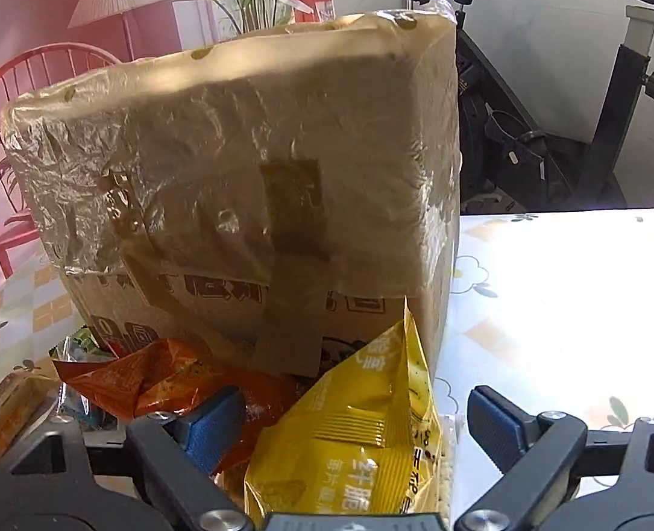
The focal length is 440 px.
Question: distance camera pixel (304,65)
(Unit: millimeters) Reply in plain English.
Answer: Its depth is about 163 millimeters.

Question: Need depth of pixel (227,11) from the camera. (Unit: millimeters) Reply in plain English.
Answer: Pixel (227,11) sits about 848 millimeters away.

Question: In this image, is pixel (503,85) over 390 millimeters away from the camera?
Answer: yes

